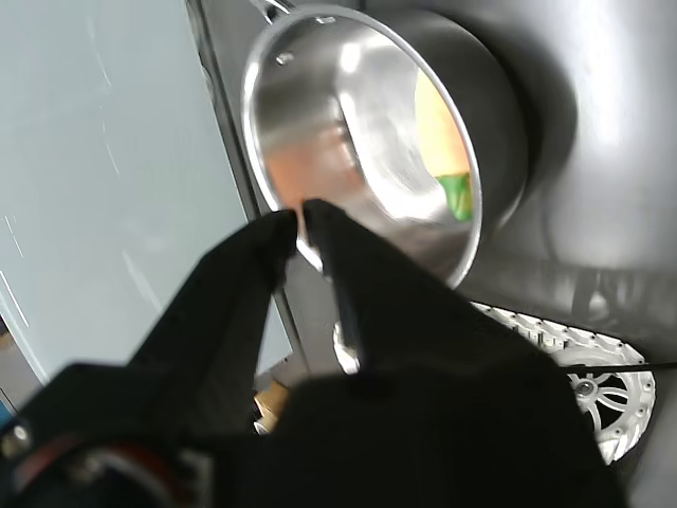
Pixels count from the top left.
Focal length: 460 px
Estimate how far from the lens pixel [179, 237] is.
56.4 cm

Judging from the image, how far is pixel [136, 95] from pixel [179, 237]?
19.2 cm

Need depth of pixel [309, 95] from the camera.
37.0 cm

